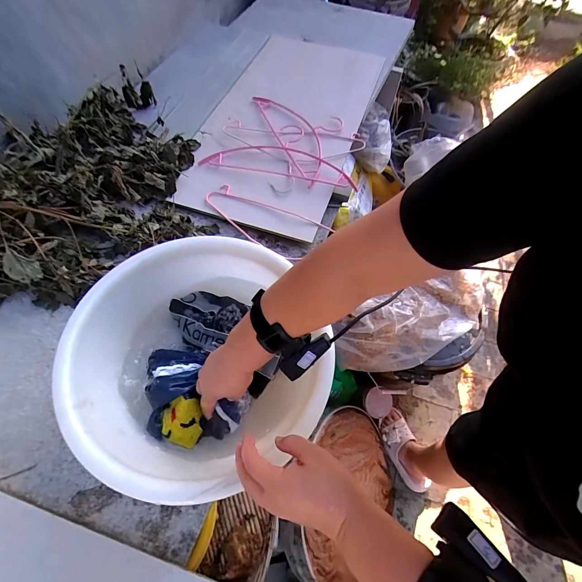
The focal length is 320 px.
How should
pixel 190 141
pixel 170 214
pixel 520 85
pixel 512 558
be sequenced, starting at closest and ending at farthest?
pixel 170 214
pixel 190 141
pixel 512 558
pixel 520 85

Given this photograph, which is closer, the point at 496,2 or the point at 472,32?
the point at 496,2

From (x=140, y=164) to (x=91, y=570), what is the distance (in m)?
0.720

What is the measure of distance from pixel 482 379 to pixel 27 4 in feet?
5.332

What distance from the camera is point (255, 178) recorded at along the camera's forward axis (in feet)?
2.447

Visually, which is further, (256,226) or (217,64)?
(217,64)

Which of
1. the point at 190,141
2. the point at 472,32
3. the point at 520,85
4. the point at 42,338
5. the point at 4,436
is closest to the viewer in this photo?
the point at 4,436

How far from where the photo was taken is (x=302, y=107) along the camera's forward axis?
48.16 inches

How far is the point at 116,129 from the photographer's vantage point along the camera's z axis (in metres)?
0.803

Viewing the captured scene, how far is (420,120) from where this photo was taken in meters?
1.346

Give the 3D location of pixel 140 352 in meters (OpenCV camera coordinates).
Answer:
(-0.250, 0.102, 0.526)

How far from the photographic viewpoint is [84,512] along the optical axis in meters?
0.453

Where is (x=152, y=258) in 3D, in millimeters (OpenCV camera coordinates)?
(-224, -53, 513)

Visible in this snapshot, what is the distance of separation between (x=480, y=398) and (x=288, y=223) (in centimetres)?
98.2

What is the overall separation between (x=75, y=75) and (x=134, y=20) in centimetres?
35.0

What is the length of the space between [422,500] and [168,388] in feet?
3.107

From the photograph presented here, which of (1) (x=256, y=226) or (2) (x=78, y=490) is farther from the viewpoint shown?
(1) (x=256, y=226)

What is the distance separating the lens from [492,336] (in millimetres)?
1240

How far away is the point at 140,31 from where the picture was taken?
98.3 cm

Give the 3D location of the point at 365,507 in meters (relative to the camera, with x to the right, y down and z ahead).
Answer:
(0.066, 0.191, 0.280)

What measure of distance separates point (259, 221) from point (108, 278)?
1.085ft

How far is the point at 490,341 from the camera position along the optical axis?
48.59 inches

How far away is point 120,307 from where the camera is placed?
0.512 meters
